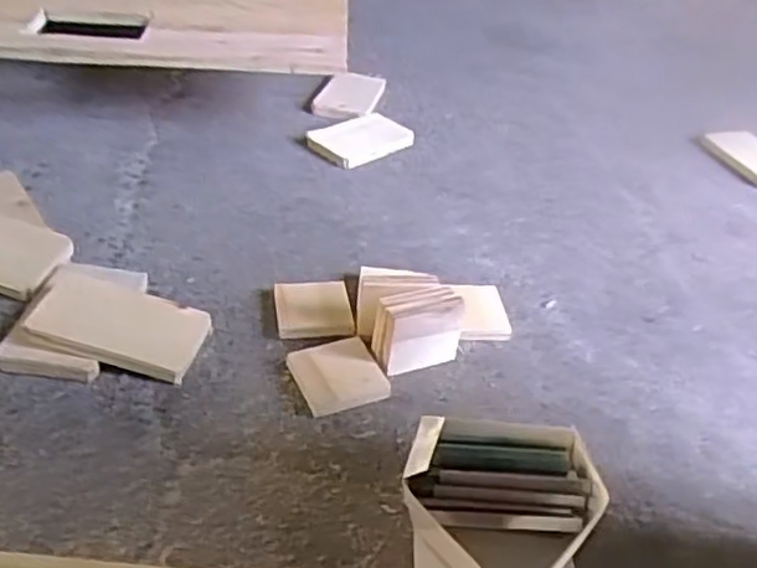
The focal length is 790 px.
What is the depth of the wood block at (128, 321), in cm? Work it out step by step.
Edges: (38, 300), (201, 347)
Physical size ≈ 15.9 cm
Size in pixels = sqrt((201 - 38)^2 + (347 - 300)^2) = 170 px
Depth = focal length * physical size / size in pixels = 790 * 15.9 / 170 = 73.9 cm
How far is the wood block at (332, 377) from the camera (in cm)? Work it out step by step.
Edges: (298, 387), (378, 364)
Physical size ≈ 7.7 cm
Size in pixels = sqrt((378 - 298)^2 + (387 - 364)^2) = 83 px
Depth = focal length * physical size / size in pixels = 790 * 7.7 / 83 = 73.3 cm
